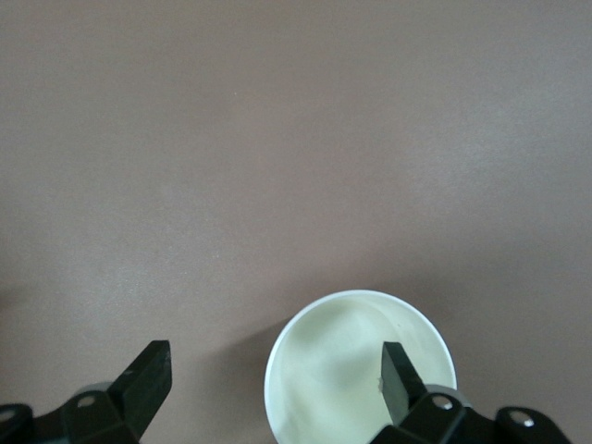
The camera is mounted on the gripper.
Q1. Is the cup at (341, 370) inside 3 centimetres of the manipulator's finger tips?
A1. nope

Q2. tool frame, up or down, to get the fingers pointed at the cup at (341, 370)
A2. down

